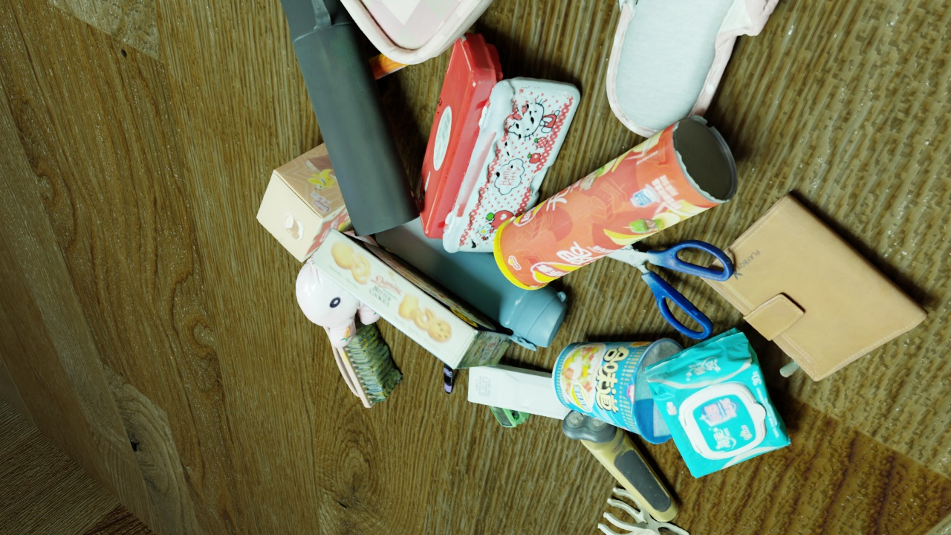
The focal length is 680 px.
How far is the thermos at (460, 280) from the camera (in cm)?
71.9
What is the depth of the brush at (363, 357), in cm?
94.0
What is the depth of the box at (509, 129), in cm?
64.1
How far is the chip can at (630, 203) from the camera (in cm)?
56.7
